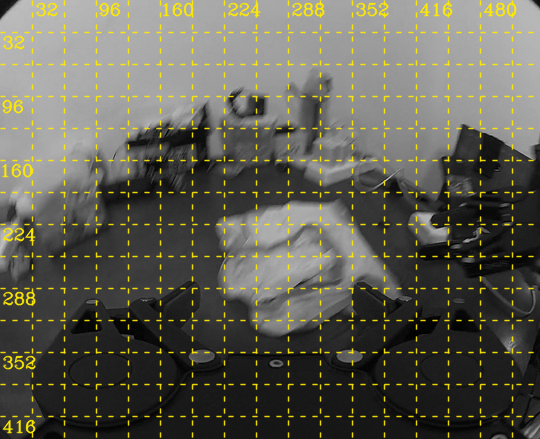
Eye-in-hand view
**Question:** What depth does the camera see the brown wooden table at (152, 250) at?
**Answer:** 30.7cm from the camera.

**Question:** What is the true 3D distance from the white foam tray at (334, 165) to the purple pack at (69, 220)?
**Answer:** The distance is about 50.9cm.

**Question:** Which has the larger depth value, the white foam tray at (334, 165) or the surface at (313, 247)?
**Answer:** My answer is the white foam tray at (334, 165).

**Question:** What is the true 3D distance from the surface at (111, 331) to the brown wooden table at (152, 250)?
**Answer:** It comes to 26.8cm.

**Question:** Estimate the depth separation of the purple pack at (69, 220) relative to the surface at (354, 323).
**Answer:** About 5.1cm further away.

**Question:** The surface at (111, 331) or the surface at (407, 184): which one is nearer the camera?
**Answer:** It's the surface at (111, 331).

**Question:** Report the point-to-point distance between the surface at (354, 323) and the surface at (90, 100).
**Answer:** Roughly 66.2cm.

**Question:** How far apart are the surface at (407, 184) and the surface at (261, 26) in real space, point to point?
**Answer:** roughly 51.5cm

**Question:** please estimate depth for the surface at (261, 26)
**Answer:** That's 48.9cm.

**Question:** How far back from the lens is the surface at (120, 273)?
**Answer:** It's 26.6cm away.

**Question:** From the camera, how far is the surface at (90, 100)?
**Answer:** That's 41.4cm.

